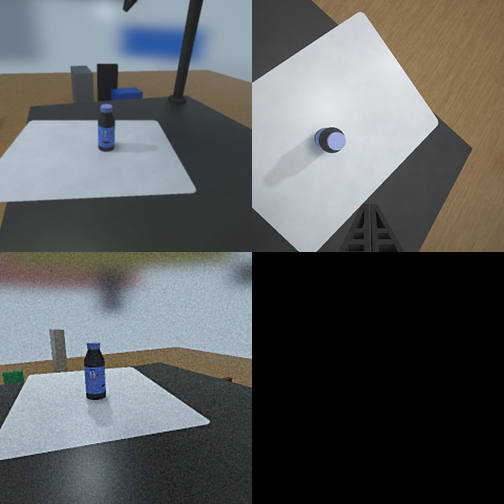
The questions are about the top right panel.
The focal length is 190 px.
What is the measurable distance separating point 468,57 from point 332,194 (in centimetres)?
162.2

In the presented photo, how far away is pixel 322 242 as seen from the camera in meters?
0.426

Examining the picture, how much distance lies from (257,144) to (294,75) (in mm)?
165

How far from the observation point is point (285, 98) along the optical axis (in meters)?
0.401

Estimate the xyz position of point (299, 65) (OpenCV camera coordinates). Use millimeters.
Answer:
(-173, -134, 415)

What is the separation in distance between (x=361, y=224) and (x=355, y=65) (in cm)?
42.2

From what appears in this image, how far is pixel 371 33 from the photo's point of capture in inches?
19.18

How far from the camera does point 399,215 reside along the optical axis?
1.668 ft

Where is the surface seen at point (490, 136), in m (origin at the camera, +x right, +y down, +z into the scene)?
(0.942, 0.086, 1.711)

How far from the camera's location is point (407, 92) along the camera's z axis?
1.723 ft

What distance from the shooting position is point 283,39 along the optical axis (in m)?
0.403

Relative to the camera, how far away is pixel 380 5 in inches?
51.89

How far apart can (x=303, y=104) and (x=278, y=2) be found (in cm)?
22.3

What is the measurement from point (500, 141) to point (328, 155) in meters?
1.761

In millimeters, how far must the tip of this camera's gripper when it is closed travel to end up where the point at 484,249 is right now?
2018

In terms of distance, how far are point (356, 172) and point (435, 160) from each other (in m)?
0.237

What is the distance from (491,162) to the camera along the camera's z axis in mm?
1706

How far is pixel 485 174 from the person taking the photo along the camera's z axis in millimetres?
1676

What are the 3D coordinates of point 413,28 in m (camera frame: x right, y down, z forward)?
(0.255, -0.704, 1.423)
